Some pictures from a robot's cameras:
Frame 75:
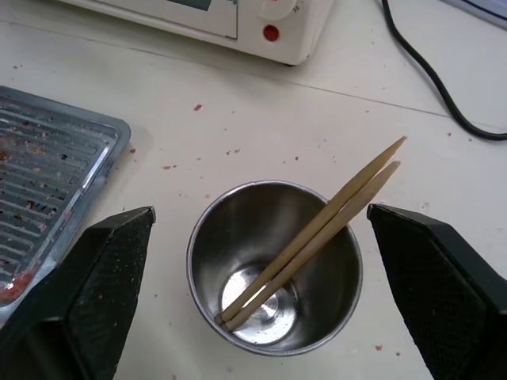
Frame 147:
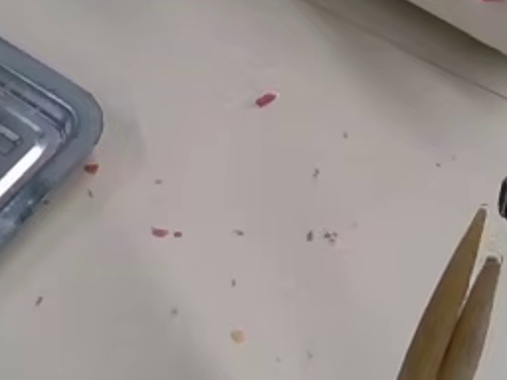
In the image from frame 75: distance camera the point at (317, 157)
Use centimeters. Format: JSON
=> {"result_cm": 23.8}
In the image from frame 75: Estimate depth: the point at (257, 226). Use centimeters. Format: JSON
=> {"result_cm": 15.8}
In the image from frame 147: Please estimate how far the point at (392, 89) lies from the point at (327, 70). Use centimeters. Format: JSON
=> {"result_cm": 2.5}
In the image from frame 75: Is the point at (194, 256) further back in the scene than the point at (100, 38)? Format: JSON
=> {"result": false}
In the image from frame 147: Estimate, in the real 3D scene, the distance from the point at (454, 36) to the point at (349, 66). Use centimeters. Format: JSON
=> {"result_cm": 4.6}
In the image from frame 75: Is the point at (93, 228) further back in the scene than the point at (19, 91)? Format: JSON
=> {"result": false}
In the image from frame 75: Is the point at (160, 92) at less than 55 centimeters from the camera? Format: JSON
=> {"result": true}
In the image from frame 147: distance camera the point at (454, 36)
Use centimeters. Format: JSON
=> {"result_cm": 30.3}
